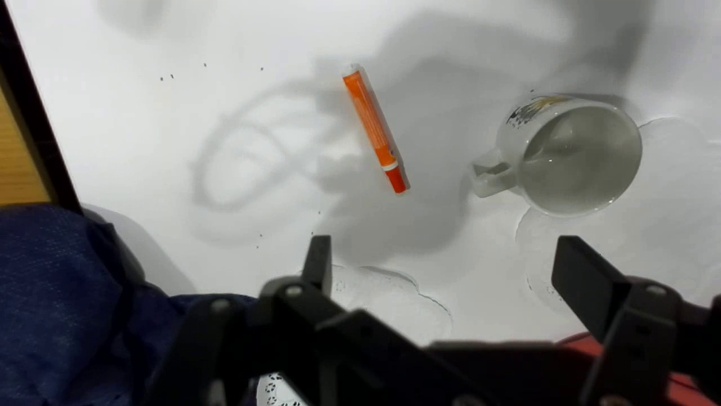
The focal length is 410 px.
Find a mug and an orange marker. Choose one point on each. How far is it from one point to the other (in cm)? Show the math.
Mug: at (564, 155), depth ≈ 37.4 cm
Orange marker: at (356, 88), depth ≈ 37.3 cm
Gap in the image plane ≈ 19.7 cm
Depth gap = 37.4 − 37.3 = 0.1 cm
Straight-line distance = √(gap in the image plane² + depth gap²) = √(19.7² + 0.1²) = 19.7 cm
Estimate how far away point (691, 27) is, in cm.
37.4
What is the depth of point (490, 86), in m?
0.391
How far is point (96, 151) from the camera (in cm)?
40.6
